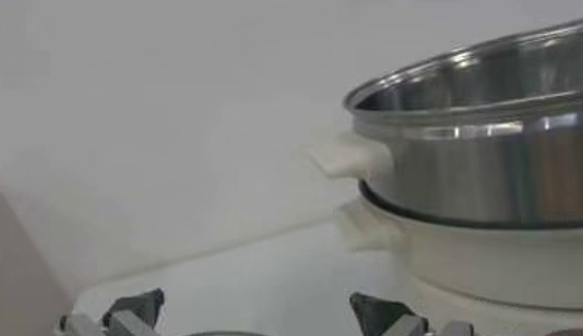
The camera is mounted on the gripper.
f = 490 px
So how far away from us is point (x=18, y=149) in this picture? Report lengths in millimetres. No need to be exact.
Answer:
It's roughly 660 mm from the lens.
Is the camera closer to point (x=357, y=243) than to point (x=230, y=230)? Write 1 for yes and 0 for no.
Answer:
1
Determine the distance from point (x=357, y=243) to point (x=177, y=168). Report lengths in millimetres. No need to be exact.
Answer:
My estimate is 391 mm.
